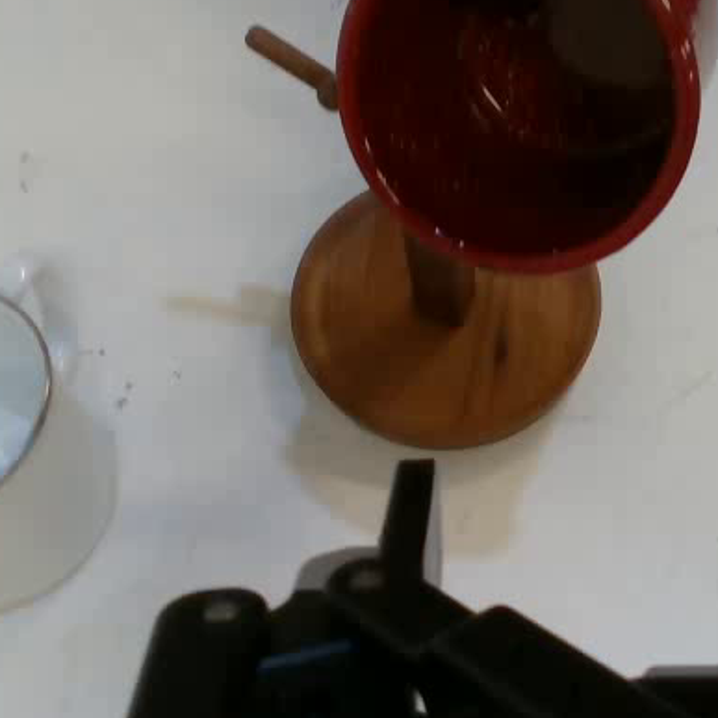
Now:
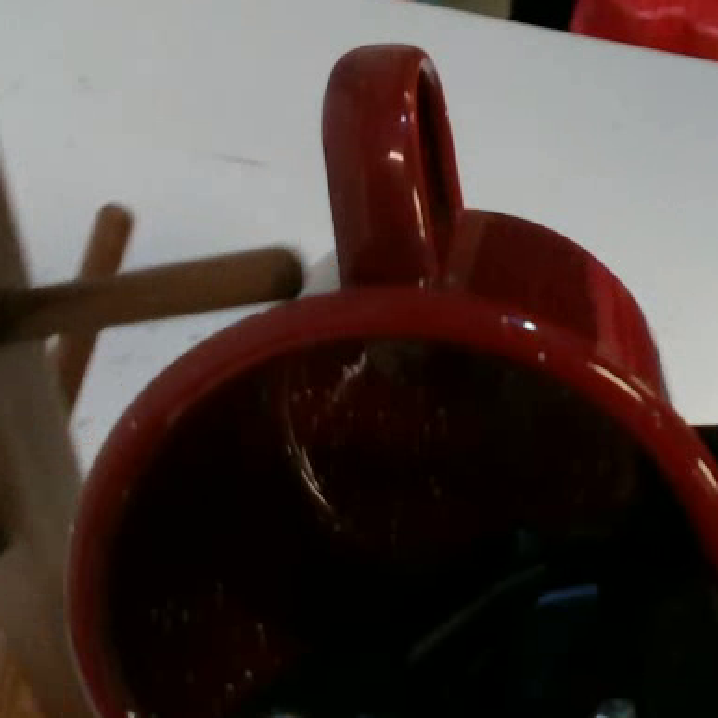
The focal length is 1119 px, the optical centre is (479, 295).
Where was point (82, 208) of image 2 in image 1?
out of view
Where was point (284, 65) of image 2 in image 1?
out of view
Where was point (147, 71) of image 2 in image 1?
out of view
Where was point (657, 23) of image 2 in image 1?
out of view
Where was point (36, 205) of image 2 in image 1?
out of view
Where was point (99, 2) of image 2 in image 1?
out of view
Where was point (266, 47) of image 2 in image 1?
out of view
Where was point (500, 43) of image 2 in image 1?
out of view
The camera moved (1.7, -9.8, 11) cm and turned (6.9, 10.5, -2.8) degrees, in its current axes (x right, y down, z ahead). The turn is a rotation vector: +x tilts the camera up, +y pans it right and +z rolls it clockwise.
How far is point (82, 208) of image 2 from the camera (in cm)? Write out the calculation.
Same point in image 1: out of view, so can't triangulate
Estimated depth ≈ 58.3 cm
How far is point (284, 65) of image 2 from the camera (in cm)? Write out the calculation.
Same point in image 1: out of view, so can't triangulate
Estimated depth ≈ 67.3 cm
